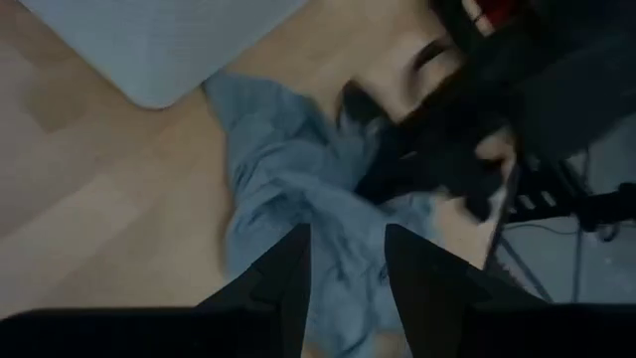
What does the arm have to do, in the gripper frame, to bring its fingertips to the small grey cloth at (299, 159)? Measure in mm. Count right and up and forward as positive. (-31, -33, 212)
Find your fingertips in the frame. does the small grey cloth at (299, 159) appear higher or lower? higher
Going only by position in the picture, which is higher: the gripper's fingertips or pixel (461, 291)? the gripper's fingertips
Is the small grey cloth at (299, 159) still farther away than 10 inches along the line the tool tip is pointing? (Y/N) N
